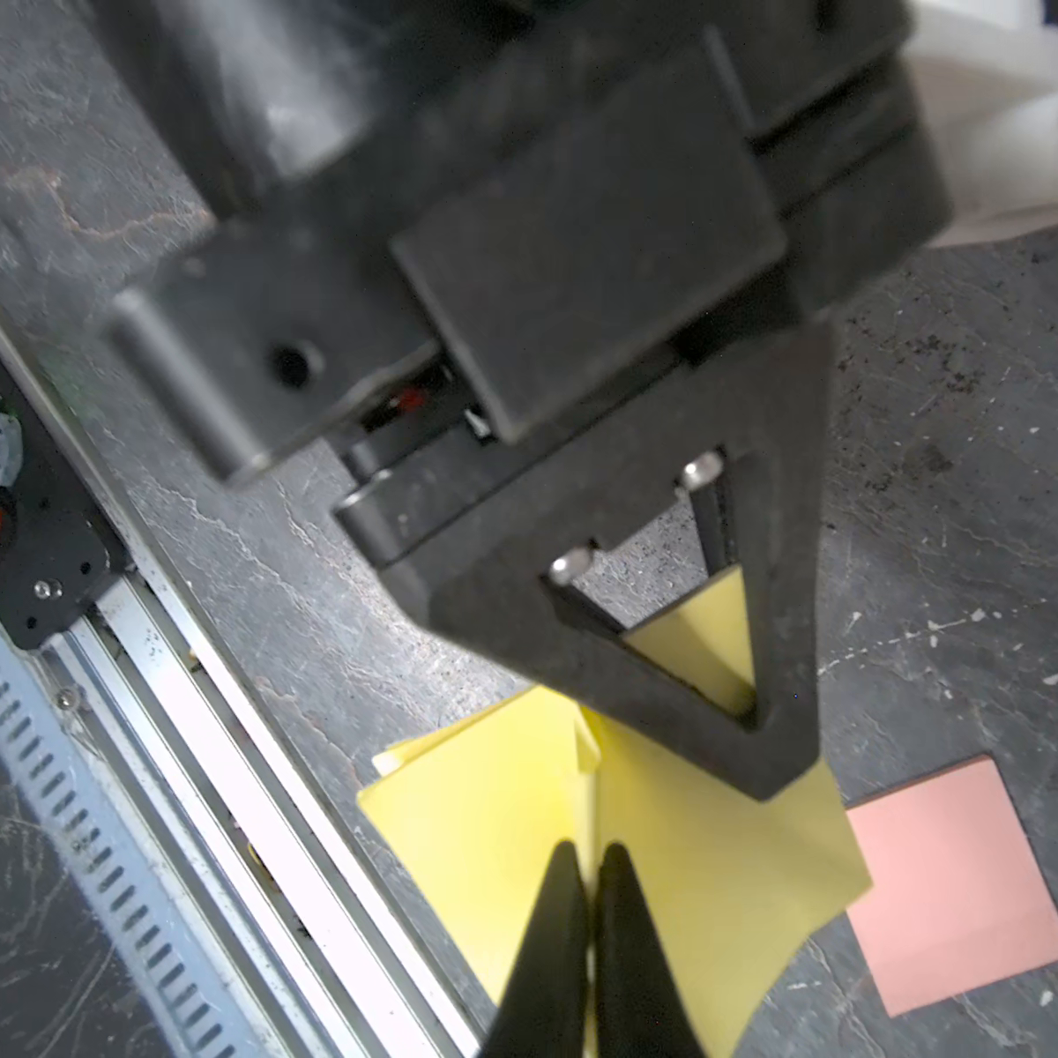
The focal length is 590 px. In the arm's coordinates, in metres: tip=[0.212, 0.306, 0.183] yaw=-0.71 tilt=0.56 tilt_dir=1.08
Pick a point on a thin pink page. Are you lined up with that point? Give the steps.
Thin pink page: pixel (956, 920)
Going straight down, the gripper lands at: (653, 685)
Offset right in the picture ≈ 0.126 m
Offset up in the picture ≈ -0.085 m
Picture right, in the arm's axes = (cos(yaw), sin(yaw)) = (cos(-0.71), sin(-0.71)) = (0.758, -0.652)
Picture up, in the arm's axes = (-sin(yaw), cos(yaw)) = (0.652, 0.758)
Move = offset right · picture right + offset up · picture up = 0.126 · (0.758, -0.652) + (-0.085) · (0.652, 0.758) = (0.040, -0.147) m
Goal = tip + move = (0.212, 0.306) + (0.040, -0.147) = (0.252, 0.159) m
Length of the move = √(0.040² + (-0.147)²) = 0.152 m
Lined up (within 0.02 m)? 0.152 ≥ 0.02, so no
